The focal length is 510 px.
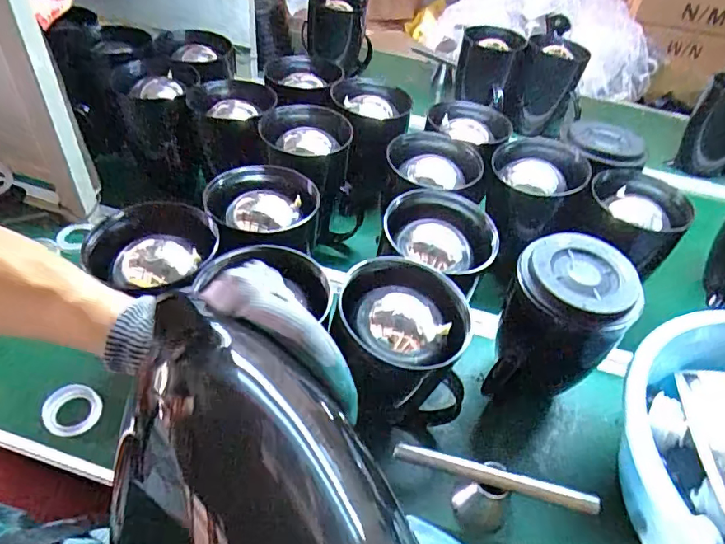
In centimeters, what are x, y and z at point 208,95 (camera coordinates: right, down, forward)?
(-24.3, -27.8, 79.7)

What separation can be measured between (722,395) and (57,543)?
69.6 centimetres

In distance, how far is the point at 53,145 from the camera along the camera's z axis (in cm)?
69.9

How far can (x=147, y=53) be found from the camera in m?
0.85

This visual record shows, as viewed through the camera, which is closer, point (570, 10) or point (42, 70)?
point (42, 70)

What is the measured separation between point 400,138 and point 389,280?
0.27 meters

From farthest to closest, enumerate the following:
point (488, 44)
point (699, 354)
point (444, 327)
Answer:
1. point (488, 44)
2. point (699, 354)
3. point (444, 327)

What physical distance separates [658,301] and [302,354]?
861 mm

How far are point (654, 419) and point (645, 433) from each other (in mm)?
76

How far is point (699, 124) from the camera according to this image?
3.451ft

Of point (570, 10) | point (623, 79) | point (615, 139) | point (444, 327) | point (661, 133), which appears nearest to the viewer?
point (444, 327)

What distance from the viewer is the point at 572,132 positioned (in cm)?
77.4

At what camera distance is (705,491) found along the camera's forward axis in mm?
548

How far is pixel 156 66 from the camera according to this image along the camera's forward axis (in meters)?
0.83

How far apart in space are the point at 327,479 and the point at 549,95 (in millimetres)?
1072

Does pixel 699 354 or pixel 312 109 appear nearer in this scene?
pixel 699 354

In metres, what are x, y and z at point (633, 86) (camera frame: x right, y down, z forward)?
(0.897, -0.616, 1.677)

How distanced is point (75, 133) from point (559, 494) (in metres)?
0.74

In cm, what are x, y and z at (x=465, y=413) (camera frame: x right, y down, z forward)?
(12.8, 17.5, 62.5)

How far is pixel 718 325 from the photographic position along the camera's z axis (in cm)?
57.6

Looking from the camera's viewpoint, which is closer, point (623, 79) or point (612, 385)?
point (612, 385)

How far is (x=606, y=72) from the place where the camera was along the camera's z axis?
1.60m

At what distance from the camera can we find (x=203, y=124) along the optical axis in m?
0.74
